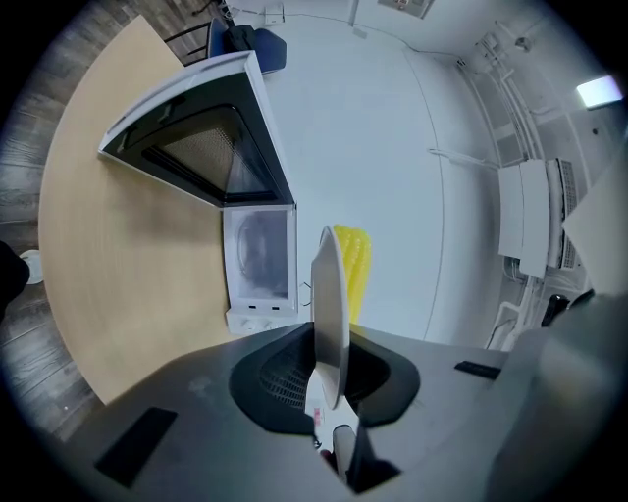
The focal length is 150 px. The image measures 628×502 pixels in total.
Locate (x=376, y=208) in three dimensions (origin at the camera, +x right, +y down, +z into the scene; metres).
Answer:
(0.402, -0.278, 0.936)

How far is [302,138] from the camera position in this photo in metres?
0.860

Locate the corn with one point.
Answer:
[352,271]

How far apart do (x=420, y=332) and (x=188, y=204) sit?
1720mm

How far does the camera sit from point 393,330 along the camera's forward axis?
1.066m

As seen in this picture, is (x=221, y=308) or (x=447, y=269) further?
(x=447, y=269)

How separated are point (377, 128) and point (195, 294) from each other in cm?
135.3

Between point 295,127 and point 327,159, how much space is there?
32.6cm

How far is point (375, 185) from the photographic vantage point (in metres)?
0.915

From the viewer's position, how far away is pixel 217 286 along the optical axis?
0.380 metres

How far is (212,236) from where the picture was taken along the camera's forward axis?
362 millimetres

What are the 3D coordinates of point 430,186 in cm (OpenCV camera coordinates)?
(87.2, -48.3, 92.2)

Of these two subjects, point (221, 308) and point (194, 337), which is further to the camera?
point (221, 308)

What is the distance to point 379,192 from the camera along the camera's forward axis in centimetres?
92.2

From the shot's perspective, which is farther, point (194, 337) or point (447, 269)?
point (447, 269)

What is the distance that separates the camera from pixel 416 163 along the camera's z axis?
0.896 metres

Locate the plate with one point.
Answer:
(332, 315)

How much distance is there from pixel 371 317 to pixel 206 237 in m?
1.141

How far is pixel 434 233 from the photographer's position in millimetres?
972
